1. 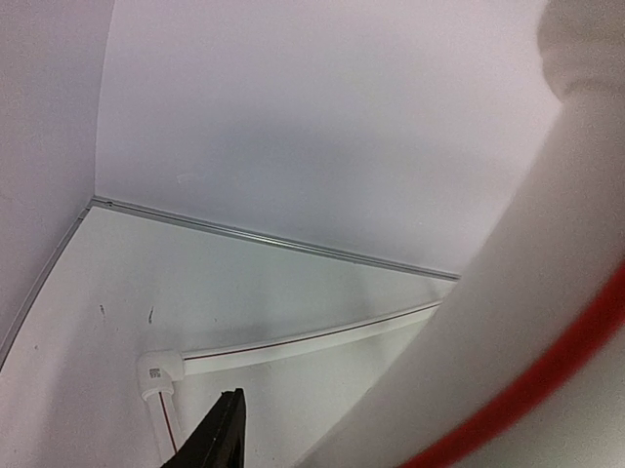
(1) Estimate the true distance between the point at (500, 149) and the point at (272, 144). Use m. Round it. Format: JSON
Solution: {"result_m": 0.41}
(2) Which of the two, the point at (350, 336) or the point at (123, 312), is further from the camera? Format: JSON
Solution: {"result": "point at (350, 336)"}
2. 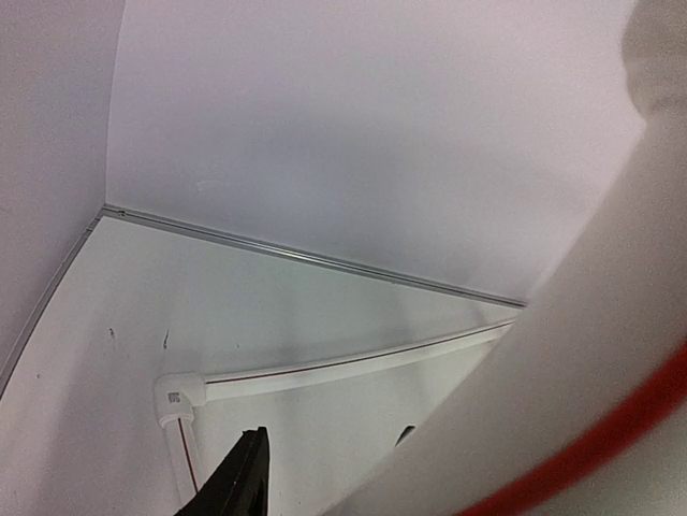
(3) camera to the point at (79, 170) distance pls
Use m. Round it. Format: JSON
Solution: {"result_m": 0.39}
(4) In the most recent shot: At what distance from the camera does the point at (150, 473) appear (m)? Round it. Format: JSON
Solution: {"result_m": 0.26}
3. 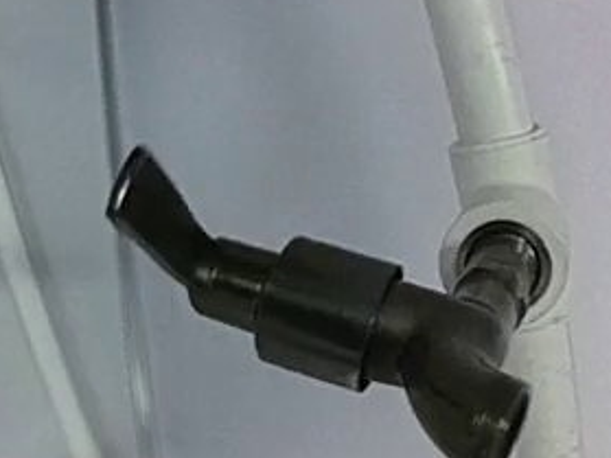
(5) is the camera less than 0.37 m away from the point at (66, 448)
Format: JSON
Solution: {"result": false}
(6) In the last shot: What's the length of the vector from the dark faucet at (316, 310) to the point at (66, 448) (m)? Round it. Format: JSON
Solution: {"result_m": 0.48}
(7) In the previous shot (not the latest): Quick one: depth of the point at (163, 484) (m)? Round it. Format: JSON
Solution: {"result_m": 0.26}
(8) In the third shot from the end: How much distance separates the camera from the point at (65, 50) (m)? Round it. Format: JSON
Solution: {"result_m": 0.29}
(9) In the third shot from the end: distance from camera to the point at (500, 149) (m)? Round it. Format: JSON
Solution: {"result_m": 0.53}
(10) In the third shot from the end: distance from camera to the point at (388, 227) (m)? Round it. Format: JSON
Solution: {"result_m": 0.62}
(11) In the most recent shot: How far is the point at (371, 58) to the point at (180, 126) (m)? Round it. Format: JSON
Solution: {"result_m": 0.20}
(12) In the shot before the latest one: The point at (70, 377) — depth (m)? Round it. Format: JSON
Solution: {"result_m": 0.29}
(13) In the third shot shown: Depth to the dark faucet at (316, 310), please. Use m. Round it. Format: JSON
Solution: {"result_m": 0.16}
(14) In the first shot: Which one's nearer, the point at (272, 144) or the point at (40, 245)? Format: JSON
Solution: {"result": "point at (40, 245)"}
